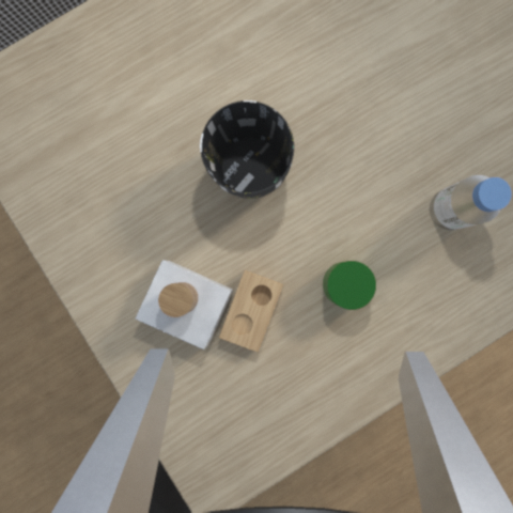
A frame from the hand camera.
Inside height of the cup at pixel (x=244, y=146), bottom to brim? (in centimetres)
8
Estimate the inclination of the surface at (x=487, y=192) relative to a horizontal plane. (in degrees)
0
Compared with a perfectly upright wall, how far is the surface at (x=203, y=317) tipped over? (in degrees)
90
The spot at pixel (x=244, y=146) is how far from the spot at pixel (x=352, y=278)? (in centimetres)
19
